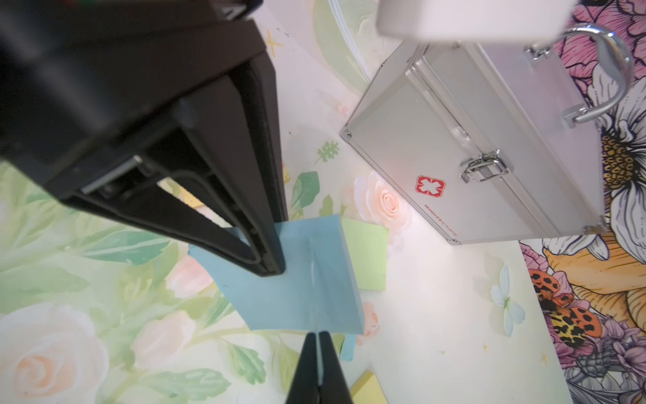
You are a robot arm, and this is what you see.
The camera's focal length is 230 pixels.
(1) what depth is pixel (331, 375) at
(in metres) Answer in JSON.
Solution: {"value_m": 0.069}
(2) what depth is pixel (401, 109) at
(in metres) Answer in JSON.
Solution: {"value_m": 0.238}
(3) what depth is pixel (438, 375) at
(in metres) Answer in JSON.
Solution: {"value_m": 0.311}
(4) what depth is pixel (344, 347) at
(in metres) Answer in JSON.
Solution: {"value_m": 0.252}
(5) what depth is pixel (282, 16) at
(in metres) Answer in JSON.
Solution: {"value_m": 0.291}
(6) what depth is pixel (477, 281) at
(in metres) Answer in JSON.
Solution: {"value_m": 0.388}
